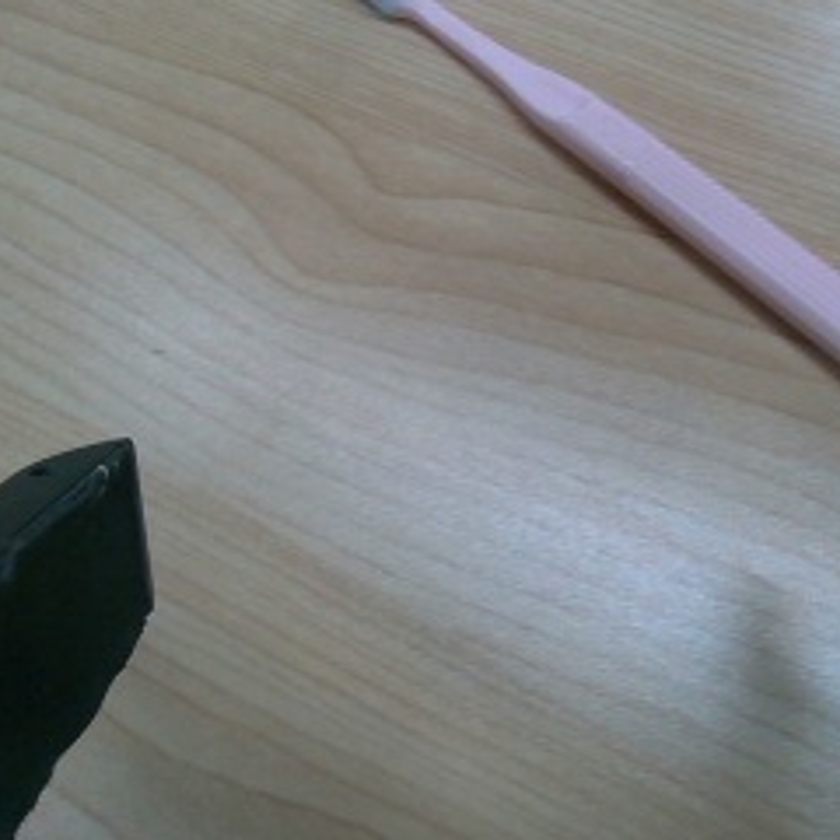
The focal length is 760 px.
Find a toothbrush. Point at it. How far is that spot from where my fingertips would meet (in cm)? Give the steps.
Where the fingertips would meet: at (510, 463), depth ≈ 11.2 cm
Toothbrush: at (722, 225), depth ≈ 14.4 cm
Ahead = object depth - fingertip depth = 14.4 - 11.2 = 3.2 cm
Right of the fingertips ≈ 4.3 cm
Down from the fingertips ≈ -4.3 cm
Total distance = √(ahead² + right² + down²) = √(3.2² + 4.3² + (-4.3)²) = 6.9 cm
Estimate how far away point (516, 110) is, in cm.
16.9
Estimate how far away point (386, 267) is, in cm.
15.5
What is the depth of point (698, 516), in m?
0.129
